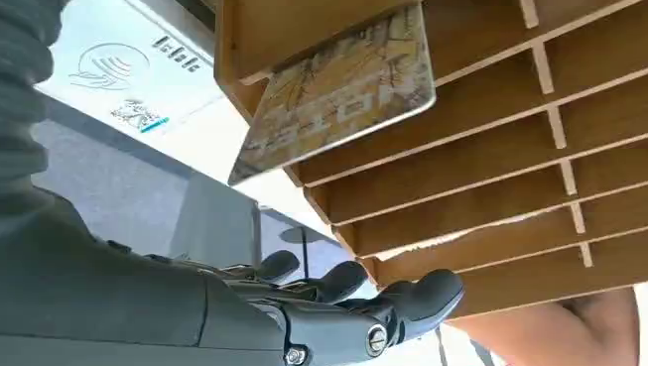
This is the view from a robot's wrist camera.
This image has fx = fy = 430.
<question>Along the viewing direction, how far away is the surface at 268,138?</question>
<answer>Around 0.124 metres.</answer>
<question>What is the direct line distance between the surface at 337,86 and the surface at 305,120?</question>
<answer>roughly 0.014 metres</answer>
<question>Find the card. Give the pixel, then the depth in meters.</question>
<answer>338,92, 0.121 metres</answer>
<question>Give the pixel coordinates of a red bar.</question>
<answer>I can't find the red bar in this picture.</answer>
